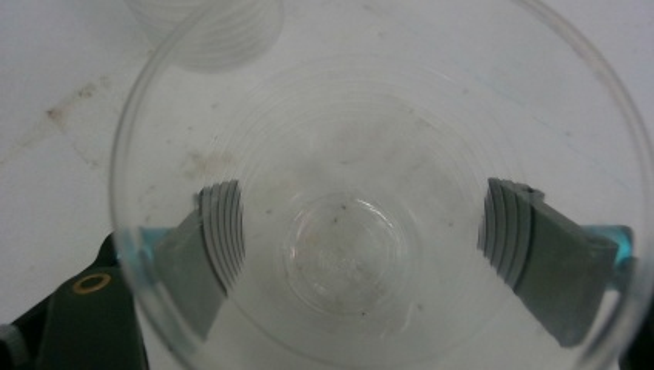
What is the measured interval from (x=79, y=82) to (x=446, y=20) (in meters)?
0.183

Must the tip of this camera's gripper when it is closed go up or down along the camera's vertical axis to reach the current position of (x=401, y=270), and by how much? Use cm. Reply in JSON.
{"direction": "down", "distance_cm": 2.4}

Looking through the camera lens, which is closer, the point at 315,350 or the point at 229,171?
the point at 315,350

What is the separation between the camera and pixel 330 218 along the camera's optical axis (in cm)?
13.3

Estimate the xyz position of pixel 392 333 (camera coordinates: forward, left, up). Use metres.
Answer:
(0.118, -0.024, -0.052)

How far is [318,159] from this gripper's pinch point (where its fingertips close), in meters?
0.038

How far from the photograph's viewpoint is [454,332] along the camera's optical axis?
0.389ft

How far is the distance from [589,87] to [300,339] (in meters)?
0.173

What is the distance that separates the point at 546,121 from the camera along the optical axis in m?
0.151

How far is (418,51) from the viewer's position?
164mm

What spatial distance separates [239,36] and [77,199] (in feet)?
0.317

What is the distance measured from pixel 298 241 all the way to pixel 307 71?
81 mm

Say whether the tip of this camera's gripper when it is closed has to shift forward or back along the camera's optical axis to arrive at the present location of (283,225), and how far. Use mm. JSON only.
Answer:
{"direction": "forward", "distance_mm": 20}

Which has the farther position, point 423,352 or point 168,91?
point 168,91

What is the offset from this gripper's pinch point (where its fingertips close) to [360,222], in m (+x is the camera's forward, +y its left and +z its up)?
(0.020, -0.005, -0.006)

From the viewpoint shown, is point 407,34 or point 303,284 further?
point 407,34

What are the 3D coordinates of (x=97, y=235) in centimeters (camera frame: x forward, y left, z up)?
(13.0, 8.9, -1.9)

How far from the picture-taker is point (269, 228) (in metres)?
0.132

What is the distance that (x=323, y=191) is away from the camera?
137 mm

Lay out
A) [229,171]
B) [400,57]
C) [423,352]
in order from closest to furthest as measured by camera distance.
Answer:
1. [423,352]
2. [229,171]
3. [400,57]

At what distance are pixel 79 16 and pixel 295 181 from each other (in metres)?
0.146

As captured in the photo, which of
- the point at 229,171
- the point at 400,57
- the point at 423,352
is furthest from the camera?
the point at 400,57

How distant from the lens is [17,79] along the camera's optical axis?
157 mm

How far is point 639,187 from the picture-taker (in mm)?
139

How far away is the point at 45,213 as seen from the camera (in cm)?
13.3

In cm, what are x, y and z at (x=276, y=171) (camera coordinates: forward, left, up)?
(14.0, 2.0, 0.6)
